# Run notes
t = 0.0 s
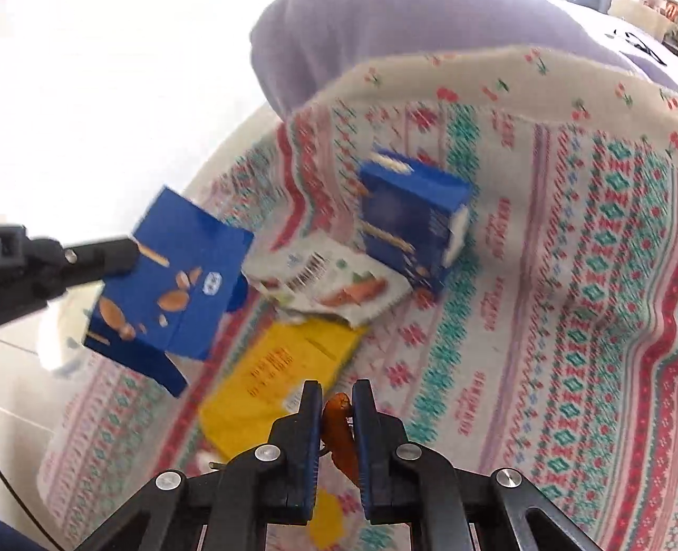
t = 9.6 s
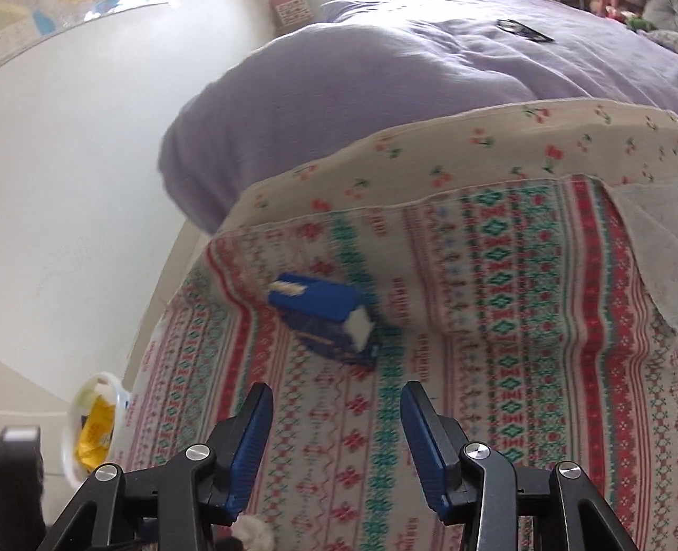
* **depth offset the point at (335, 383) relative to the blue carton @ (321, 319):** 5.9 cm
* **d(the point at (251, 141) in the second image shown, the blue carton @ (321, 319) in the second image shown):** 13.2 cm
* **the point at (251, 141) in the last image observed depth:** 20.7 cm
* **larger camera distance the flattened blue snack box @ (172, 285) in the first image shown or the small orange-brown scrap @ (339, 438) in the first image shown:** The flattened blue snack box
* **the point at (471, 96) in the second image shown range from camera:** 16.7 cm
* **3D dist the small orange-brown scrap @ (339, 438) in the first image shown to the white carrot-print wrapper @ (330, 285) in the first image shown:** 13.9 cm
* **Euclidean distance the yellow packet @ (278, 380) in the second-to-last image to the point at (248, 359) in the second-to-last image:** 2.5 cm
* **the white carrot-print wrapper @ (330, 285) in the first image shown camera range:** 23.1 cm
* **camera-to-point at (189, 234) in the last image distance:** 101.9 cm
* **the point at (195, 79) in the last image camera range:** 111.6 cm
